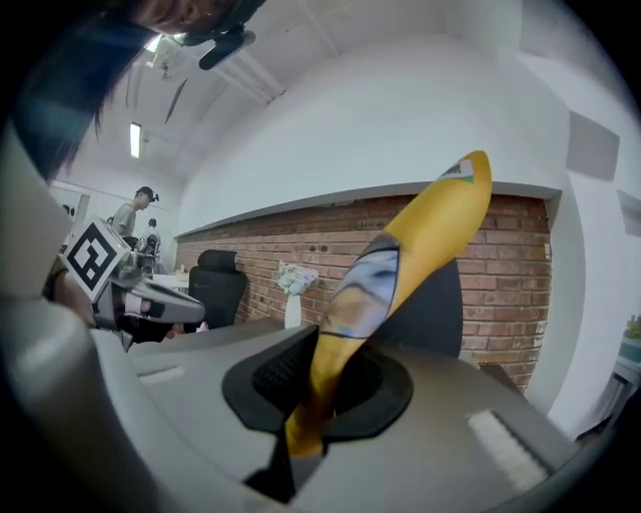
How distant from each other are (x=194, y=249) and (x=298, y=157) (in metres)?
2.377

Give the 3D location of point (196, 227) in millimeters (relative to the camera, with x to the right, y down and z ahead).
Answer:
(-1680, -336, 1641)

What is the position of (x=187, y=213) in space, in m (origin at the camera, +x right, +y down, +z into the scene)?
(-2.383, -0.691, 2.075)

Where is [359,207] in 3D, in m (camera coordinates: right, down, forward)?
(0.171, -0.220, 0.704)

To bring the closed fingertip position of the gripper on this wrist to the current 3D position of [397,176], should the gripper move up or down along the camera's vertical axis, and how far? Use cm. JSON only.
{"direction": "up", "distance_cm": 33.1}

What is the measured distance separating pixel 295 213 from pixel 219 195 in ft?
3.328

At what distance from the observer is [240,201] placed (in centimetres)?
103.4

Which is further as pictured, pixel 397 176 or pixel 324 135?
pixel 324 135

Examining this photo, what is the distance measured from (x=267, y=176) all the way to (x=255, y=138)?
1.918 feet

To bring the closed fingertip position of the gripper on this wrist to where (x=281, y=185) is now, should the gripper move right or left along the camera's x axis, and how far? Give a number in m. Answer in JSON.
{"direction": "left", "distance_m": 0.230}

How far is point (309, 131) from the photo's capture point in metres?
0.738

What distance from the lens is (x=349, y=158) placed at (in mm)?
592

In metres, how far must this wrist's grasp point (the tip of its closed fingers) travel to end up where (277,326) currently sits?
0.794

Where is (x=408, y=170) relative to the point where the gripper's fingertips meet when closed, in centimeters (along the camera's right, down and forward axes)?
(31.1, -35.1, 35.7)

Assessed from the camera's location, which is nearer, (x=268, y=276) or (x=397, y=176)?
(x=397, y=176)

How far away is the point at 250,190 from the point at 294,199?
481mm

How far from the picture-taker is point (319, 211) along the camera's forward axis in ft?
2.680

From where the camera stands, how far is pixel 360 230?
68.9 centimetres

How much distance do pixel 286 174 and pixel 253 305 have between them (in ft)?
2.991

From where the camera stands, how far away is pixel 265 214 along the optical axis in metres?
0.998

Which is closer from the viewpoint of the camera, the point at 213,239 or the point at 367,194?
the point at 367,194

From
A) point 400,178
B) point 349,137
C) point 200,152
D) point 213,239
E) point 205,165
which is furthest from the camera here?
point 200,152

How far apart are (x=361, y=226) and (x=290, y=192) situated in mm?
403

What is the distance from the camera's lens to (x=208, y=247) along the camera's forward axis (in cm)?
163.9

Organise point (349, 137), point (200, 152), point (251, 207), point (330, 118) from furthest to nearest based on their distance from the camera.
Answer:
point (200, 152) > point (251, 207) > point (330, 118) > point (349, 137)

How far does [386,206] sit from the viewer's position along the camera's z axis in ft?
2.091

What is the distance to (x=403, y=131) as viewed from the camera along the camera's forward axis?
0.474 meters
